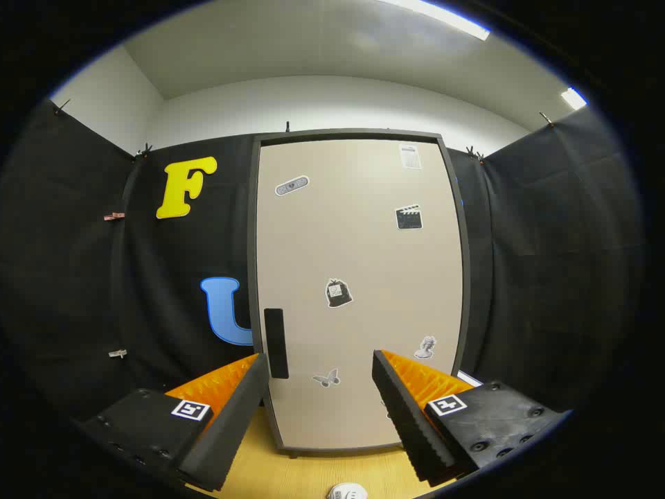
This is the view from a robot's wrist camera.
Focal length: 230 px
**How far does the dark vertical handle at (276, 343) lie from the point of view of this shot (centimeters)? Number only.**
33.1

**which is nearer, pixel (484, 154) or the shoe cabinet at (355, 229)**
shoe cabinet at (355, 229)

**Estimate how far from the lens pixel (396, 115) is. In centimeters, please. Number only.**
97.9

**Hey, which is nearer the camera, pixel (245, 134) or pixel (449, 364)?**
pixel (449, 364)

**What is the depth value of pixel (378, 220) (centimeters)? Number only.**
34.2

